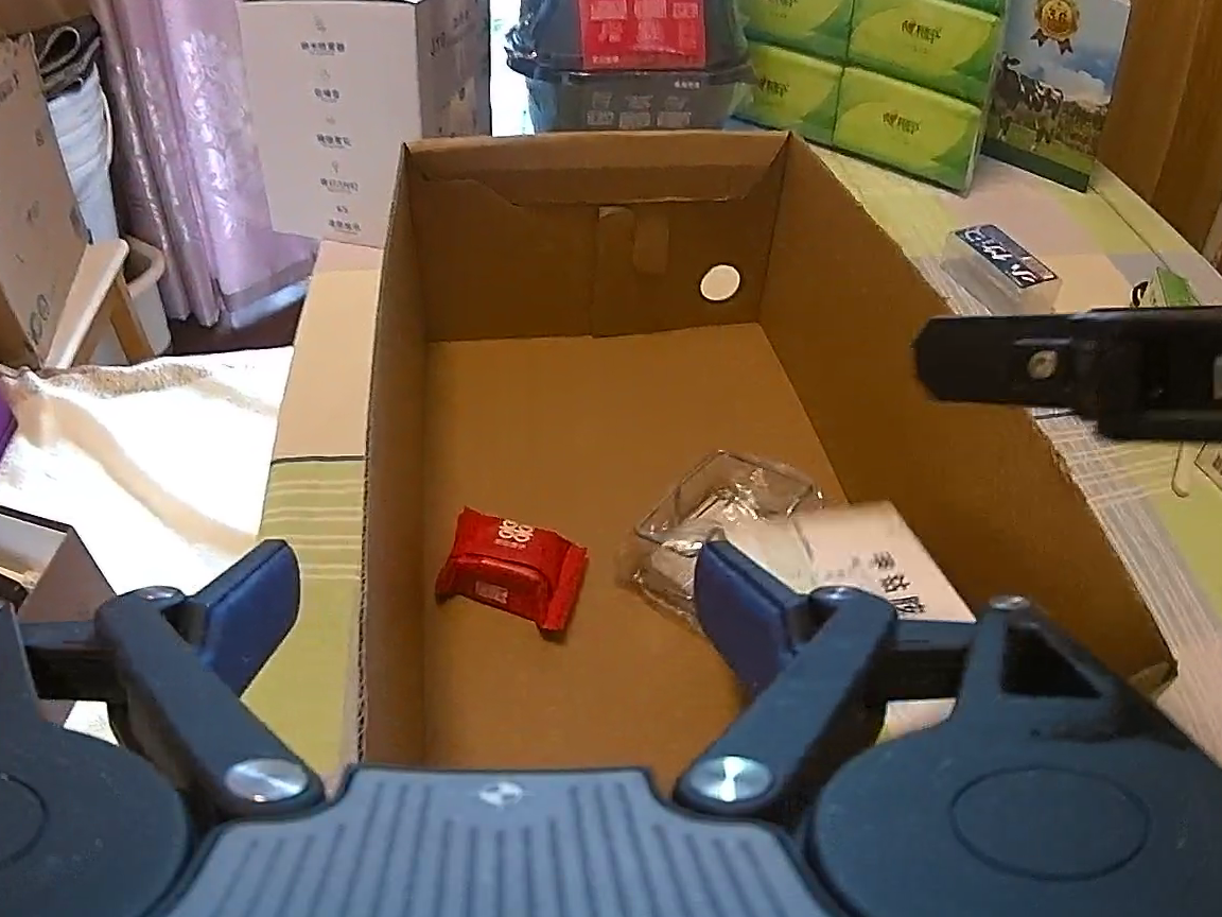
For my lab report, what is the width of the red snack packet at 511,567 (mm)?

Best guess: 38 millimetres.

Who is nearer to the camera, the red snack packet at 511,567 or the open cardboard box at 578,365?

The red snack packet, I think.

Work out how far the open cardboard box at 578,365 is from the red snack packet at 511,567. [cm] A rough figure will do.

Roughly 16 centimetres in a straight line.

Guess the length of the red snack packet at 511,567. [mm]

Roughly 57 millimetres.

